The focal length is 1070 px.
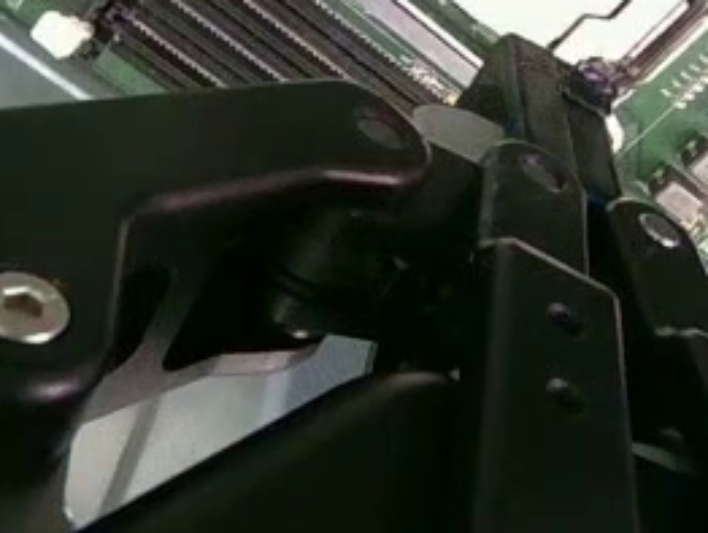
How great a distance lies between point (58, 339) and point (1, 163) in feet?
0.059

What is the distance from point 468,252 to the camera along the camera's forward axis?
0.103 metres

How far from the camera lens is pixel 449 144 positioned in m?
0.125

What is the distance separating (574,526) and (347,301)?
43 mm

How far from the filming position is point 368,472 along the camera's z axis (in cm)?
7.9

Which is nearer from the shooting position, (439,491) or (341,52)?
(439,491)

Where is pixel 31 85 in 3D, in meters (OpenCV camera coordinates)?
(-0.068, -0.039, 0.231)

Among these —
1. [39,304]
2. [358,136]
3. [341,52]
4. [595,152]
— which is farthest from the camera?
[341,52]

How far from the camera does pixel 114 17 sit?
8.69 inches

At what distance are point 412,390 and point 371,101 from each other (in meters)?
0.038

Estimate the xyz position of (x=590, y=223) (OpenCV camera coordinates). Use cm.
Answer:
(2.8, -0.5, 12.3)

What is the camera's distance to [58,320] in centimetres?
7.4

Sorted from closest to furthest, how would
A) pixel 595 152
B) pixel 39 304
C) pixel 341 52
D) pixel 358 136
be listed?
pixel 39 304 < pixel 358 136 < pixel 595 152 < pixel 341 52

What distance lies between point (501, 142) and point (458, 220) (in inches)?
0.56

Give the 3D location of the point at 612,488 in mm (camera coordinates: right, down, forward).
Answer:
(18, 16, 76)

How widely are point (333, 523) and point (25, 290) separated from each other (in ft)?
0.085

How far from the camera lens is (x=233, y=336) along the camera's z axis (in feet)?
0.349

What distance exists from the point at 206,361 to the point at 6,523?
0.112ft

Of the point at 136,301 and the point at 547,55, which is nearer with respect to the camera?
the point at 136,301

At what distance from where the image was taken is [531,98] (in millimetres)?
139

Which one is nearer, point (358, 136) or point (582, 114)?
point (358, 136)

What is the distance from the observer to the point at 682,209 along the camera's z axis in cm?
23.8

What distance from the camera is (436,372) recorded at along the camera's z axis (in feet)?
0.302
